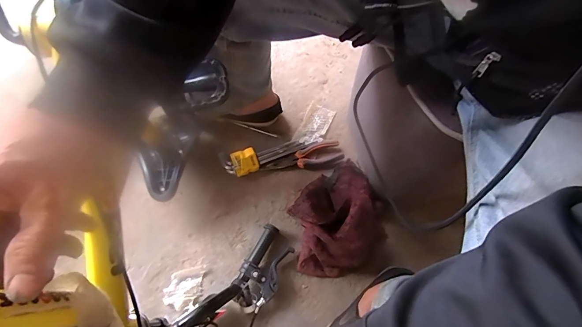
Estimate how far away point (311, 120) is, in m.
0.786
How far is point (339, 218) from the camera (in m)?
0.595
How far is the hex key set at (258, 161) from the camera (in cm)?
73.5
